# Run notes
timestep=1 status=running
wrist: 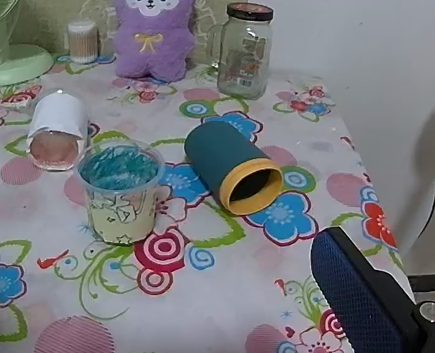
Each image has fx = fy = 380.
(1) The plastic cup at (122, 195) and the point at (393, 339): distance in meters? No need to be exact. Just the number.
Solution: 0.24
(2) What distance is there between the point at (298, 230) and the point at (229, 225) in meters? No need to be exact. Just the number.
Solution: 0.07
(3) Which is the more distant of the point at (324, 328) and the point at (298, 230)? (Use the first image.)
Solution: point at (298, 230)
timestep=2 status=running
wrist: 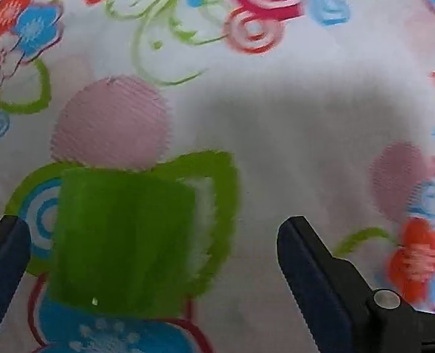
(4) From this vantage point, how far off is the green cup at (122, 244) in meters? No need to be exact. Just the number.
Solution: 0.12
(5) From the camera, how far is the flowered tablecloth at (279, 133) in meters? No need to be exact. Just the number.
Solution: 0.17
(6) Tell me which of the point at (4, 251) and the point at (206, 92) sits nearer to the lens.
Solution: point at (4, 251)
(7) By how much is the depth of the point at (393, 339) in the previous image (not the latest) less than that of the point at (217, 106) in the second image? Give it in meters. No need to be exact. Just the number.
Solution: 0.10
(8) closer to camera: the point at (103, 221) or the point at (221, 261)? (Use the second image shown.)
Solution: point at (103, 221)
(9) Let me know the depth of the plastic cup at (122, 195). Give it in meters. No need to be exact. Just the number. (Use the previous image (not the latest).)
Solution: 0.29
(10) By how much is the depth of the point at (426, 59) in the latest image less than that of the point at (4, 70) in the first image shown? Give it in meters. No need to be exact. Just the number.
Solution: 0.39
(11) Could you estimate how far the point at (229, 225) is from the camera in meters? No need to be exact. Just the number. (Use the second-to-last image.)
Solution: 0.37
